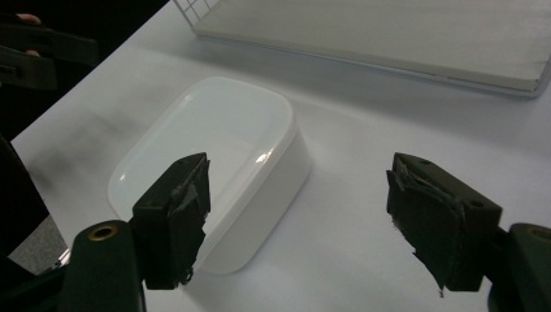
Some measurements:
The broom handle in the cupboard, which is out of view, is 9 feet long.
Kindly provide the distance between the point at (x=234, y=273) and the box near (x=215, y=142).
about 0.095 m
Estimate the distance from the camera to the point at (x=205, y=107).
about 0.209 m
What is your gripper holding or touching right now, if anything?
My gripper isn't holding anything; its jaws are open.
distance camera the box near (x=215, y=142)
about 0.185 m
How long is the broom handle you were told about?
9 feet
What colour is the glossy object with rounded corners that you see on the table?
White
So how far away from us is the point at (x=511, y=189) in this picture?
about 0.167 m
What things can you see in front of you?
I can see a white rounded container, part of a pale flat panel with a wire edge, a white table surface, and dark gripper parts.
